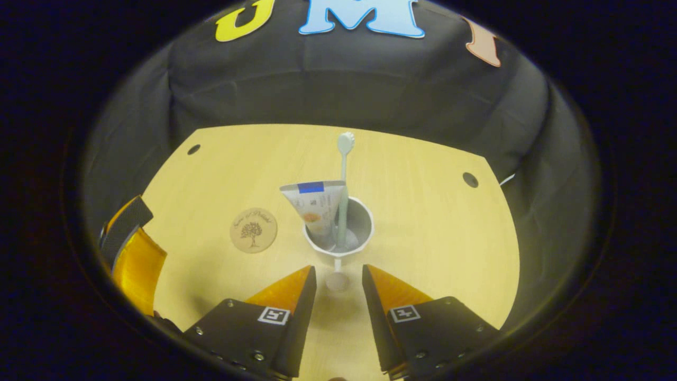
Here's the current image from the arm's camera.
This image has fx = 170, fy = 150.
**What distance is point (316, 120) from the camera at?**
around 0.537 m

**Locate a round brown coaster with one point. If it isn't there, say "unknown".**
(253, 229)

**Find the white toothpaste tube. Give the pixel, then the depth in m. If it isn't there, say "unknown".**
(316, 209), 0.130 m

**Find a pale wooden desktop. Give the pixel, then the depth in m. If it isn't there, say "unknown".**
(423, 222), 0.281 m

